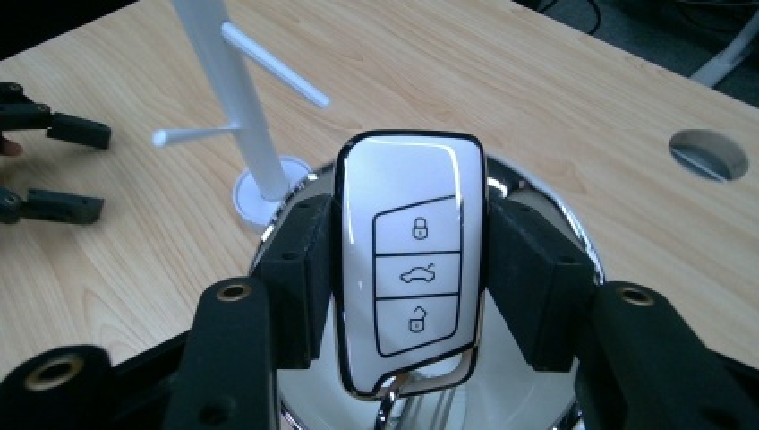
[request] What's the biggest dimension of the car key fob at x=409, y=174?
a) 0.04 meters
b) 0.07 meters
c) 0.10 meters
d) 0.16 meters
[reply] b)
[request] For a two-finger grasp, how wide is the car key fob at x=409, y=174?
a) 0.01 meters
b) 0.02 meters
c) 0.03 meters
d) 0.08 meters
[reply] c)
[request] Give me the range from the camera to the car key fob at x=409, y=174.
a) 0.39 meters
b) 0.10 meters
c) 0.05 meters
d) 0.20 meters
[reply] b)
